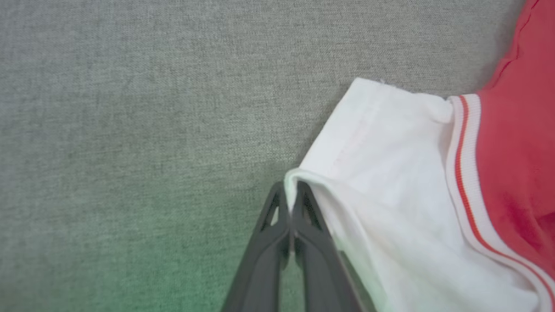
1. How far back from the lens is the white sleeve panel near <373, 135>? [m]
It's roughly 0.116m from the lens.
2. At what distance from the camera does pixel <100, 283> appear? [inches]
Its depth is about 3.9in.
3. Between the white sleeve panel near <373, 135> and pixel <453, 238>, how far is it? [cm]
Somewhere around 5.8cm.
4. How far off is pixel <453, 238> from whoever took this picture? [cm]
It's 11.3cm away.
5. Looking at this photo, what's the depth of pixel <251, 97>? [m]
It's 0.118m away.
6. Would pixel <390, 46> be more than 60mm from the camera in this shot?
Yep
